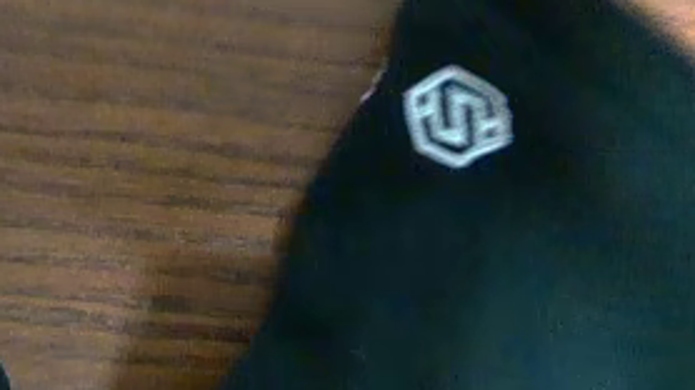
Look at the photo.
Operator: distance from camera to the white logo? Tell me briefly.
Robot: The white logo sits about 154 mm away.
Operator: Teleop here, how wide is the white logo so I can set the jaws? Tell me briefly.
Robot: About 20 mm.
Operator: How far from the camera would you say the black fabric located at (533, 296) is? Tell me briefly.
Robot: It's about 154 mm away.
